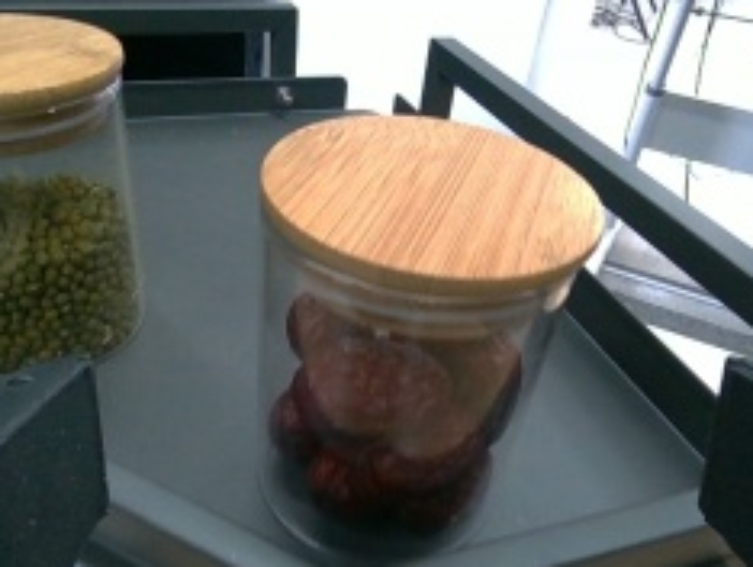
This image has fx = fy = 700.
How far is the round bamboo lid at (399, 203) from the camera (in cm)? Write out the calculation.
True size: about 6.2 cm
Edges: (267, 192), (600, 220)
Size in pixels = sqrt((600 - 267)^2 + (220 - 192)^2) = 334 px
Distance = focal length * true size / size in pixels = 700 * 6.2 / 334 = 13.0 cm
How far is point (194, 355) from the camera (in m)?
0.208
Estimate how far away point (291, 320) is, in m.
0.132
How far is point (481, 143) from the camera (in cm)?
15.3
